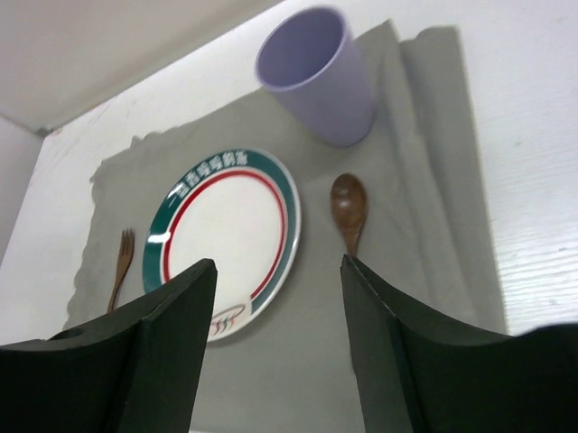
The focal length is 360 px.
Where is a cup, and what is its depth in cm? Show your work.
Position in the image: (310, 65)
Edge pixels: (288, 19), (345, 146)
Size in the image = sqrt((345 - 288)**2 + (146 - 19)**2) = 139 px
Physical size ~ 11.7 cm
Distance = focal length * physical size / size in the image = 360 * 11.7 / 139 = 30.3 cm
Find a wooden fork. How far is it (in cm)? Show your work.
Position in the image: (127, 241)
Edge pixels: (116, 301), (130, 229)
Size in the image = sqrt((130 - 116)**2 + (301 - 229)**2) = 73 px
Physical size ~ 9.2 cm
Distance = focal length * physical size / size in the image = 360 * 9.2 / 73 = 45.4 cm
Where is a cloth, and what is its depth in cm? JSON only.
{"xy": [280, 376], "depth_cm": 29.4}
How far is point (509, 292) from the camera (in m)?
0.236
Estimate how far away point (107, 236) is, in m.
0.488
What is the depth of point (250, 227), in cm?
36.1
